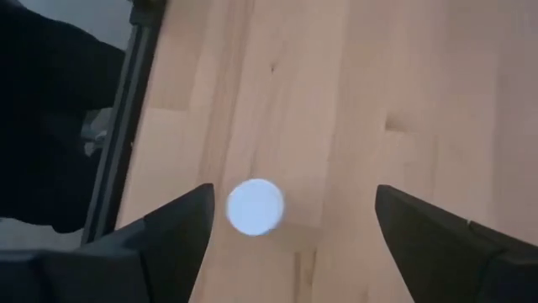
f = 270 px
the white cap left/right from fingers (centimetres): left 2.0
TCP to the white cap along tool axis (centimetres): 6.6
